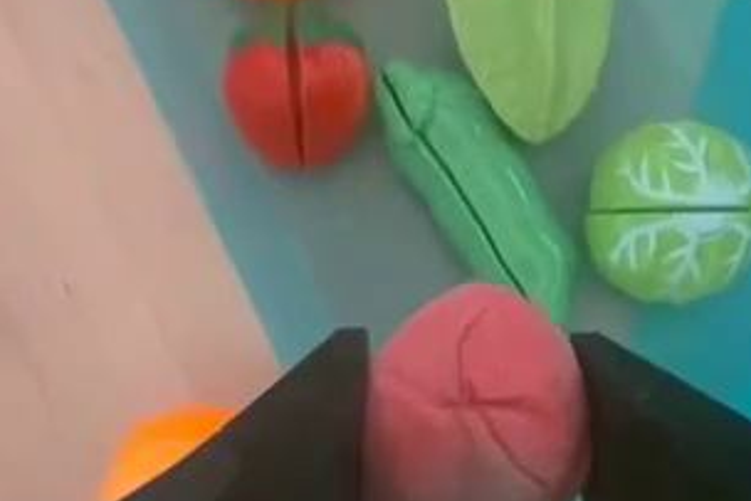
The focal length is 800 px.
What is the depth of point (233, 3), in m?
0.266
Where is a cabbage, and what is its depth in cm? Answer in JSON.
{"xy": [673, 213], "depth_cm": 21.5}
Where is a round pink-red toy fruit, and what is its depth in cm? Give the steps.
Position in the image: (473, 415)
Endpoints: (366, 415), (586, 415)
Apparent span = 586 − 366 = 220 px
True span ≈ 2.6 cm
Distance = focal length × true span / apparent span = 800 × 2.6 / 220 = 9.5 cm
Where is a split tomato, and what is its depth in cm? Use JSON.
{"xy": [300, 92], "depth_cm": 22.4}
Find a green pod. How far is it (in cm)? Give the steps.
Position in the image: (470, 181)
Endpoints: (432, 220), (523, 160)
Apparent span = √((523 − 432)² + (220 − 160)²) = 109 px
True span ≈ 3.2 cm
Distance = focal length × true span / apparent span = 800 × 3.2 / 109 = 23.5 cm
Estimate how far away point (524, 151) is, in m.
0.259
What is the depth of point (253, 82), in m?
0.225
